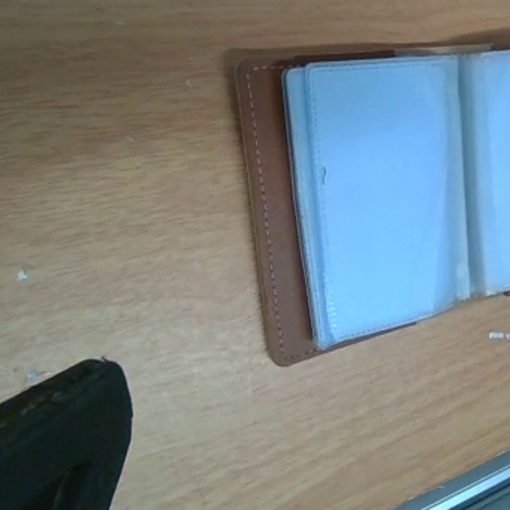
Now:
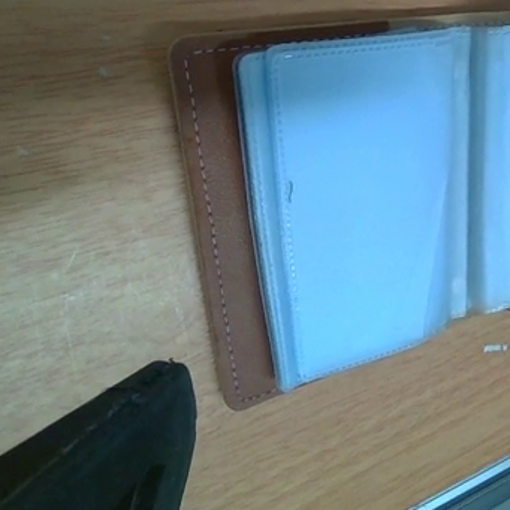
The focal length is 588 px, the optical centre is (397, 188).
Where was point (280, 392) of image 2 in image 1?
[316, 353]
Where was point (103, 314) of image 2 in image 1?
[180, 273]
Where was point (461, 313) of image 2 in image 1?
[466, 295]
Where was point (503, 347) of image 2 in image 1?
[506, 335]
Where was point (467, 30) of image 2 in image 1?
[455, 57]
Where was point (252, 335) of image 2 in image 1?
[293, 300]
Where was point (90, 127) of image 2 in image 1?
[178, 124]
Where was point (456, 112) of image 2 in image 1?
[450, 120]
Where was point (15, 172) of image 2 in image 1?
[125, 155]
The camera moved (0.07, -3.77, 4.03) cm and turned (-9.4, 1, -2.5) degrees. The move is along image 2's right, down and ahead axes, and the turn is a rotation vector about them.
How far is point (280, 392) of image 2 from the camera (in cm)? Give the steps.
Match in image 1: (316, 353)
Lens distortion: small
Corrected for the turn = (316, 353) rotated by (9.4, -1, 2.5) degrees = (303, 249)
Shift in y = 249 − 392 = -143 px
Pixels from centre = 249 − 188 = 61 px
Depth = (focal length × move down − pixels from centre × move ahead) ÷ shift = (588 × (-3.77) − 61 × 4.03) ÷ (-143) = (-2216.76 − 245.83) ÷ (-143) = -2462.59 ÷ (-143) = 17.2 cm
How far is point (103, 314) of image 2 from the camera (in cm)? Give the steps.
Match in image 1: (180, 273)
Lens distortion: small
Corrected for the turn = (180, 273) rotated by (9.4, -1, 2.5) degrees = (169, 166)
Shift in y = 166 − 314 = -148 px
Pixels from centre = 166 − 188 = -22 px
Depth = (focal length × move down − pixels from centre × move ahead) ÷ shift = (588 × (-3.77) − (-22) × 4.03) ÷ (-148) = (-2216.76 − (-88.66)) ÷ (-148) = -2128.1 ÷ (-148) = 14.4 cm
